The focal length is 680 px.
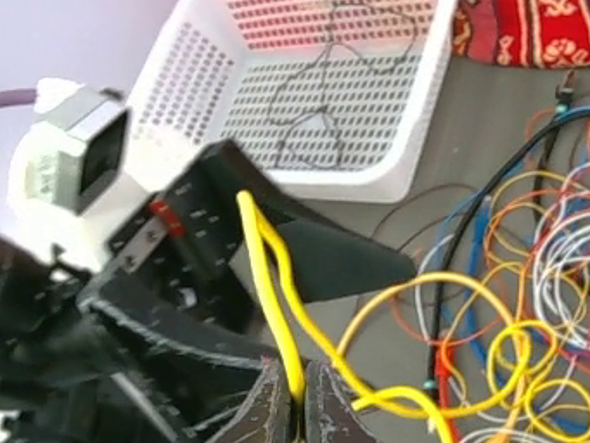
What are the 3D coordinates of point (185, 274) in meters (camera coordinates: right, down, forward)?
(-0.052, 0.026, 0.328)

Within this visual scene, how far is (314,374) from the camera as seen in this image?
13.0cm

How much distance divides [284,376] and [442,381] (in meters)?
0.441

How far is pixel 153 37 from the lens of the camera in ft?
2.895

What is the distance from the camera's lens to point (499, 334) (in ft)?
1.767

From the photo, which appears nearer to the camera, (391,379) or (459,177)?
(391,379)

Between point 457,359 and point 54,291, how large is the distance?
1.124 ft

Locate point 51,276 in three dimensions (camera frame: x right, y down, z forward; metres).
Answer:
(-0.121, 0.028, 0.340)

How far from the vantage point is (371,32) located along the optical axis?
2.483 ft

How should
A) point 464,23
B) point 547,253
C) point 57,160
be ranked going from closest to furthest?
point 57,160 < point 547,253 < point 464,23

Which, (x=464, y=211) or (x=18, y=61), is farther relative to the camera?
(x=18, y=61)

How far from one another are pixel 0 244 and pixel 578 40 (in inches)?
20.20

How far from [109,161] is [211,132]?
53.3 cm

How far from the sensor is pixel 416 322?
1.927ft

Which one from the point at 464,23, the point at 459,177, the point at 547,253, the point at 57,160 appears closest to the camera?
the point at 57,160

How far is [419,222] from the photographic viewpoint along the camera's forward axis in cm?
63.7

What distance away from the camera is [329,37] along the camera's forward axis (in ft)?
2.589

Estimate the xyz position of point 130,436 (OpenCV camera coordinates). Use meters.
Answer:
(-0.159, 0.208, 0.644)

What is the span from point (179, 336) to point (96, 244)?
0.066 m

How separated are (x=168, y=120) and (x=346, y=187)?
30.2cm

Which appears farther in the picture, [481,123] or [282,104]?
[282,104]

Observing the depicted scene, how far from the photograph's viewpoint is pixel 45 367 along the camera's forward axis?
1.149 ft

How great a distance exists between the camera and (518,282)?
0.557 metres
